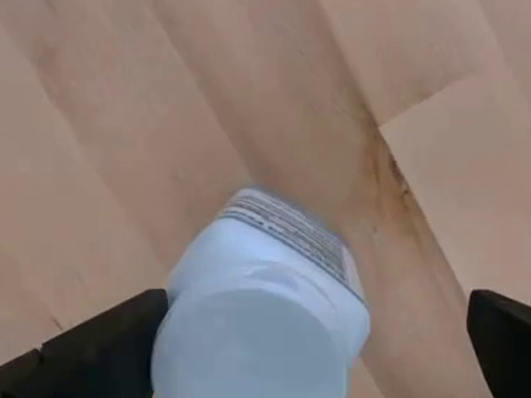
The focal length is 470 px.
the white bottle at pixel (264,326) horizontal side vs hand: Left
